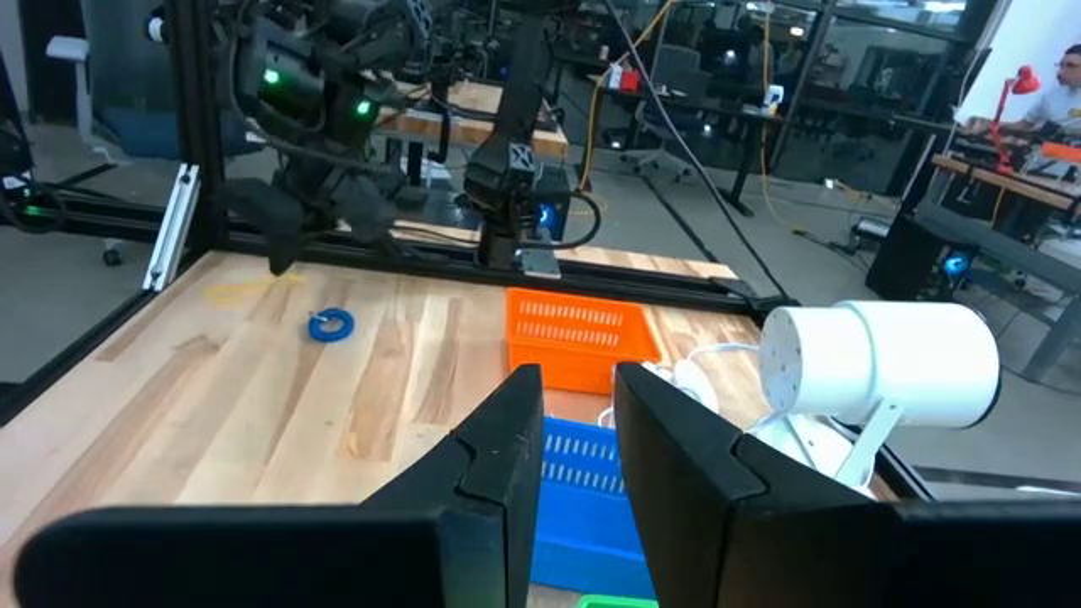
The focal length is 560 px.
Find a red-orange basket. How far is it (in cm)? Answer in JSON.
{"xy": [561, 323], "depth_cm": 62.3}
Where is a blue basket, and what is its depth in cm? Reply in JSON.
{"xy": [586, 548], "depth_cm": 32.3}
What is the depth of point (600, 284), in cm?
75.1
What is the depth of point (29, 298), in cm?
183.4
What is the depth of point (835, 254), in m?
3.819
